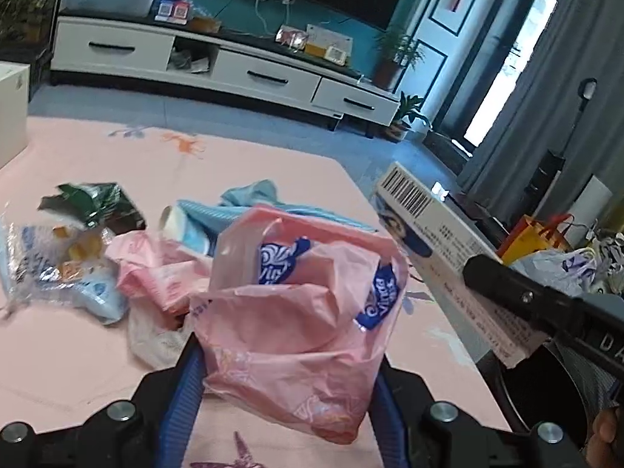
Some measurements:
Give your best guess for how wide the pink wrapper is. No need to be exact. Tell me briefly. To fit around the pink wrapper, the fingers should spread 5 cm.
